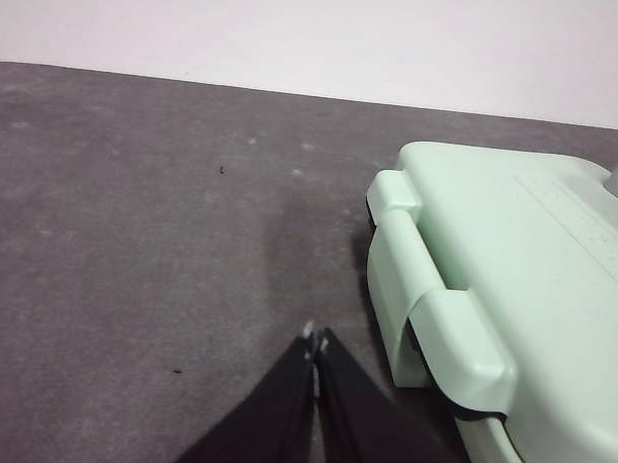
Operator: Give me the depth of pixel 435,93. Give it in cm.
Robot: Approximately 71.3 cm.
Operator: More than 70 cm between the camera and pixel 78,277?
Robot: Nope.
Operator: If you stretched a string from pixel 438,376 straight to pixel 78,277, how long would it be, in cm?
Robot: Approximately 23.5 cm.
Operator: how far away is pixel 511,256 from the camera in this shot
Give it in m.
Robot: Approximately 0.228 m.
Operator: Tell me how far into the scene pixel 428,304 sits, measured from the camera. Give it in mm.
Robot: Approximately 210 mm.
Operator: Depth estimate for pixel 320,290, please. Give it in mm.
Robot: Approximately 323 mm.
